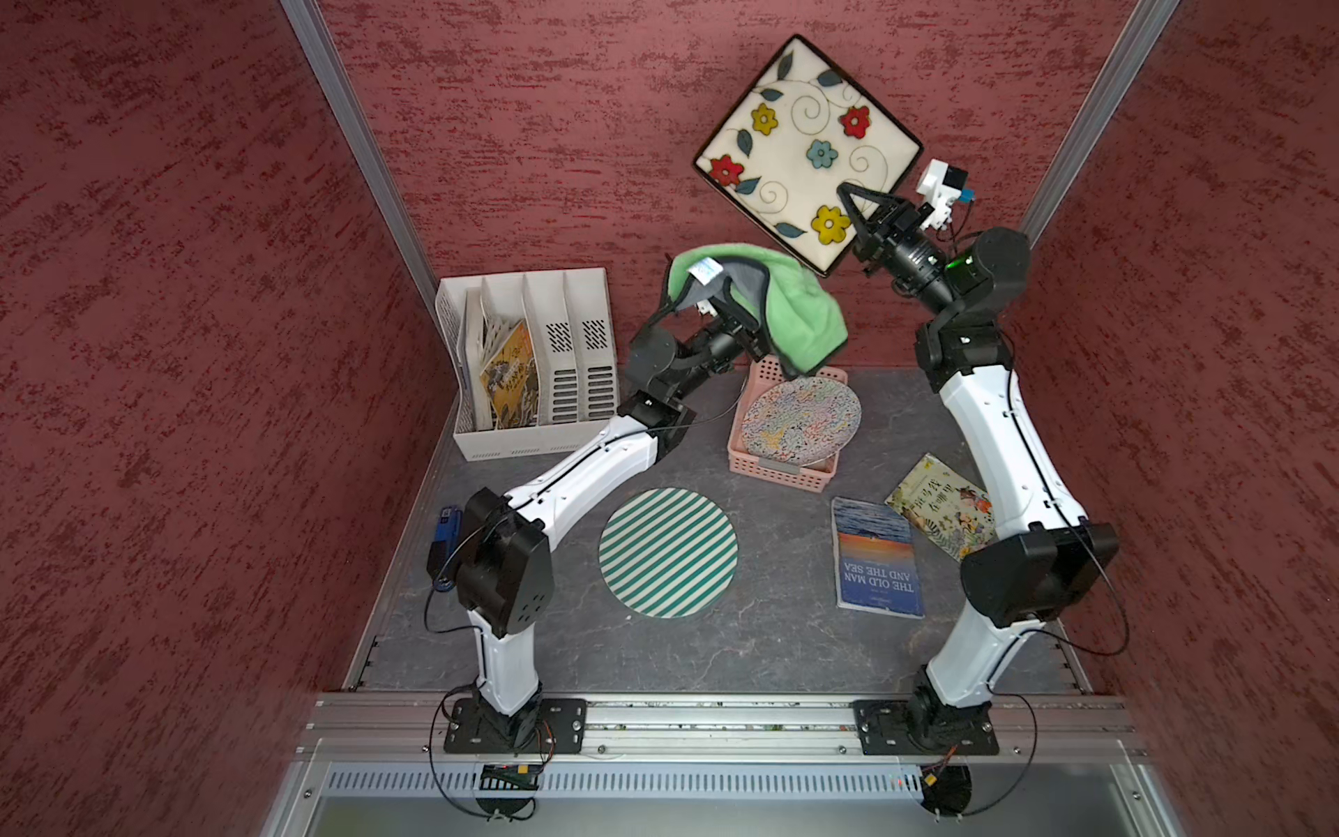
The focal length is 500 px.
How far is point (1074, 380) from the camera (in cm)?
87.6
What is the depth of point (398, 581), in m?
0.93
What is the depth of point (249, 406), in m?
0.65
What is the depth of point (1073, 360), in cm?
88.3
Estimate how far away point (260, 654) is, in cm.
66.8
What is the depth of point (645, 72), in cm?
77.5
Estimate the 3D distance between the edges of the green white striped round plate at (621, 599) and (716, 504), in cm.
24.9
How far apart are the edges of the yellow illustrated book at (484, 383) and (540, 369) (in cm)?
14.4
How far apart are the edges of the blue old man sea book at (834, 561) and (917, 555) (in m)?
0.16
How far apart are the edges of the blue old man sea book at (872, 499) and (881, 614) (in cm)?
21.6
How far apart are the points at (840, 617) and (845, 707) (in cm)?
13.4
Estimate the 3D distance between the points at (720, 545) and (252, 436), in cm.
72.1
